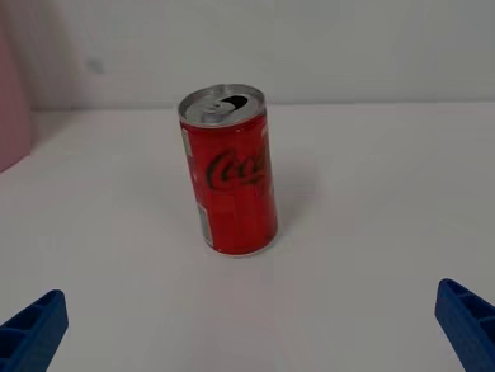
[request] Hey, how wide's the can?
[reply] 5.0 centimeters
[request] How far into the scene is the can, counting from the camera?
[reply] 29.5 centimeters
